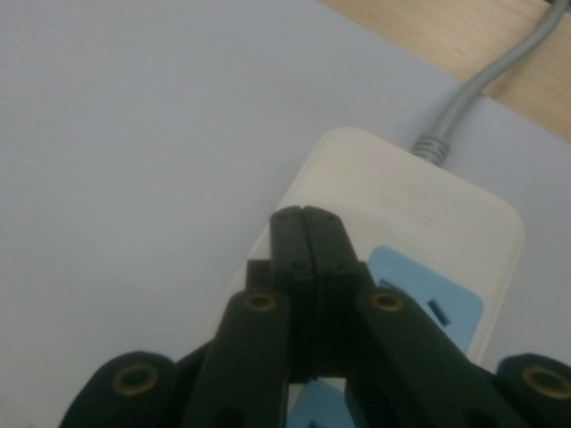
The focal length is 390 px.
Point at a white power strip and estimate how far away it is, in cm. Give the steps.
Position in the image: (434, 230)
Edges: (318, 146), (504, 293)
Size in the image = √((504 − 318)² + (293 − 146)²) = 237 px
Actual size ≈ 7.2 cm
Depth = focal length × actual size ÷ size in the image = 390 × 7.2 ÷ 237 = 11.8 cm
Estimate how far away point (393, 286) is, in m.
0.114
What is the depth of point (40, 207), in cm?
15.0
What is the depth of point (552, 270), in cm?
14.8
